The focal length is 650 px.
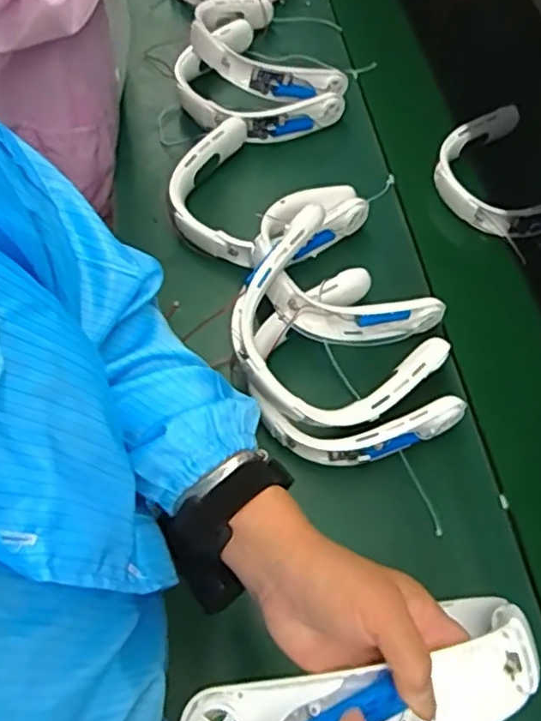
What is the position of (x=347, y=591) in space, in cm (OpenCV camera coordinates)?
(4.0, 11.8, 33.7)

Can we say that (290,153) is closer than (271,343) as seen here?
No

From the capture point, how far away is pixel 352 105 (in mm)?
994

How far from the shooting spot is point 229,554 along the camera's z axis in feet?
1.278

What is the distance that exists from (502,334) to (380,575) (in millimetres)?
538

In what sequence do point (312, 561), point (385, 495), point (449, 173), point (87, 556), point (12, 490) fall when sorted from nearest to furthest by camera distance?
1. point (12, 490)
2. point (87, 556)
3. point (312, 561)
4. point (385, 495)
5. point (449, 173)

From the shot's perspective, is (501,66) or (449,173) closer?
(449,173)

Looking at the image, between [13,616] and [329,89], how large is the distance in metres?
0.912

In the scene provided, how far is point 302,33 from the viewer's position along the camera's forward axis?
1132mm

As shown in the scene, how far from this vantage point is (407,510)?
68.8 centimetres

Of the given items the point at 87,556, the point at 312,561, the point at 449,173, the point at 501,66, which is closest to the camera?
the point at 87,556

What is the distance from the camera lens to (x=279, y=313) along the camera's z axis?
757 mm

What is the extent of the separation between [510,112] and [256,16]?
45.8 cm

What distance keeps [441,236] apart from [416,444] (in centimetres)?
37.0

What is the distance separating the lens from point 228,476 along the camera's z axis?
40.1cm

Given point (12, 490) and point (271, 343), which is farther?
point (271, 343)

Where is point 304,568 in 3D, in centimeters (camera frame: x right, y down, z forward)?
(1.9, 11.1, 35.1)

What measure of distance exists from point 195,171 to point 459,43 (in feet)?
4.688

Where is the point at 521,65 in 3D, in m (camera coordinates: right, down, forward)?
(0.722, -0.846, 1.811)

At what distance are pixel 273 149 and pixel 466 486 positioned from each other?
1.858 ft

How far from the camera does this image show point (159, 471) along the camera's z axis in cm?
39.9

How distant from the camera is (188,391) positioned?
415 millimetres

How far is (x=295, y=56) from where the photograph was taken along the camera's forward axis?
3.550 feet
